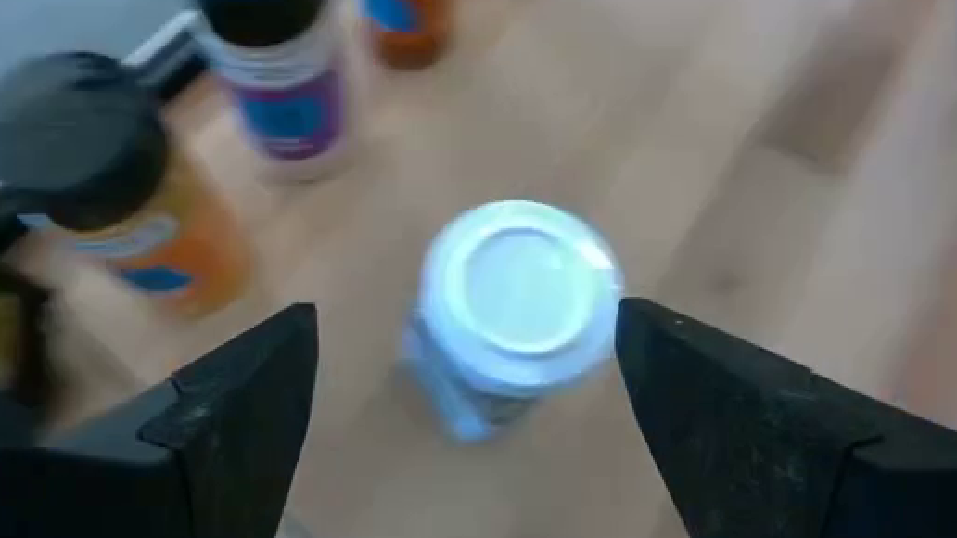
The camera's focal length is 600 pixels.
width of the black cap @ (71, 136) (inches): 1.8
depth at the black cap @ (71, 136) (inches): 5.9
